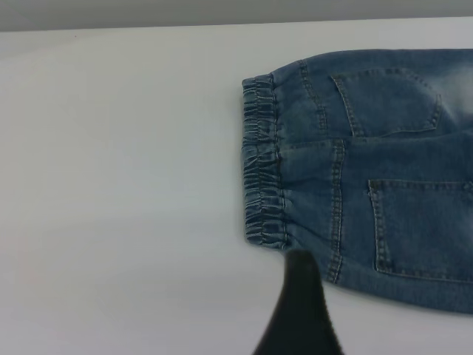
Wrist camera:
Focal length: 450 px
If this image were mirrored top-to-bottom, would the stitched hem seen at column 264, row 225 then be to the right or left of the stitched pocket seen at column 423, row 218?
left
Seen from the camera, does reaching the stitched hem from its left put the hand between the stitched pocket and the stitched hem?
no
